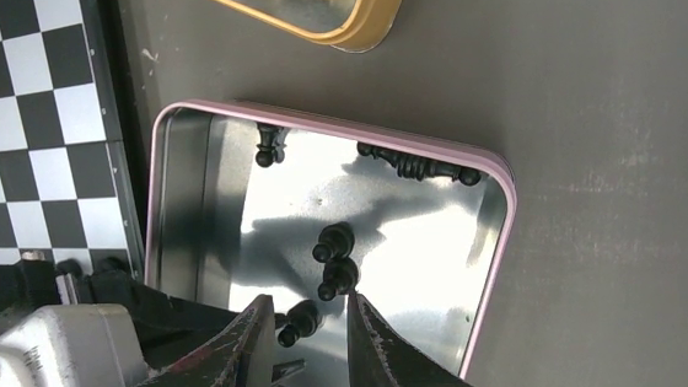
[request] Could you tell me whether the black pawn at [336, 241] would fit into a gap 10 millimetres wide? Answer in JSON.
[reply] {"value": false}
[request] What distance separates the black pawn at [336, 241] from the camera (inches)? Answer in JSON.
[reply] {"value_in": 10.8}
